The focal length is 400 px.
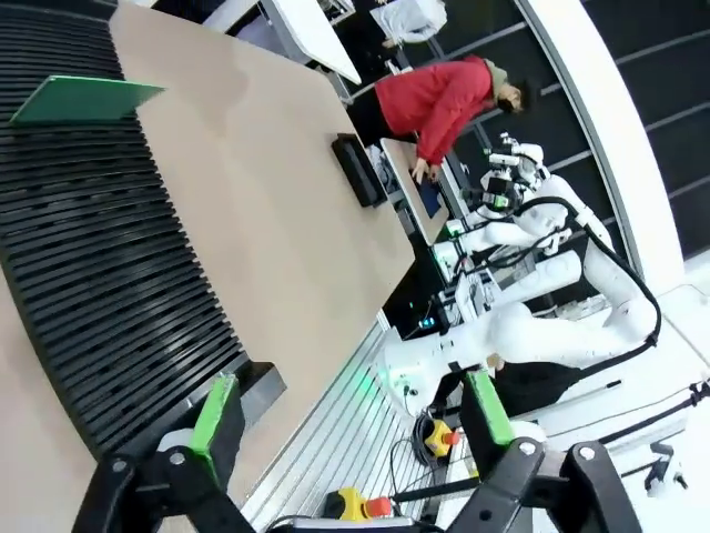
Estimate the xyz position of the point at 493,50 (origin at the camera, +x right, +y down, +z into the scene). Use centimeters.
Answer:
(160.7, -257.3, 398.8)

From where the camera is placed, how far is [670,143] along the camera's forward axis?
3.630 meters

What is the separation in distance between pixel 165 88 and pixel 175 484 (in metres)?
0.478

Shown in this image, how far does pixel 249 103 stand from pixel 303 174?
15.9 cm

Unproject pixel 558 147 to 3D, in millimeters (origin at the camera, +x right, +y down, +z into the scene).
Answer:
(2423, -1488, 4202)

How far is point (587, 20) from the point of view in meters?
3.364

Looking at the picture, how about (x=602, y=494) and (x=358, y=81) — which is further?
(x=358, y=81)

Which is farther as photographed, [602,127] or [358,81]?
[602,127]

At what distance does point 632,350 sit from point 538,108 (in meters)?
4.173

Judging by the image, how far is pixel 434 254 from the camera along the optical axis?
6.574ft

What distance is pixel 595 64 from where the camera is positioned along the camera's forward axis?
3.543 meters

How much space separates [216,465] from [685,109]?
5.635m

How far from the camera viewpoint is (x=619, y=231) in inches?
169.57

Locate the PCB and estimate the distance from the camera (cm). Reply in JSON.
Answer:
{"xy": [83, 99], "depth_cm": 24.3}

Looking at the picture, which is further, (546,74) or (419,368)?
(546,74)

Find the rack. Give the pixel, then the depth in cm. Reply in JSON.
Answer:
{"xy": [101, 279], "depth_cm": 25.4}

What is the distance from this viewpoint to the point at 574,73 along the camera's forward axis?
365.8 centimetres

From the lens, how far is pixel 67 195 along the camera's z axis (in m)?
0.244

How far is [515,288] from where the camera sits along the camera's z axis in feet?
12.465
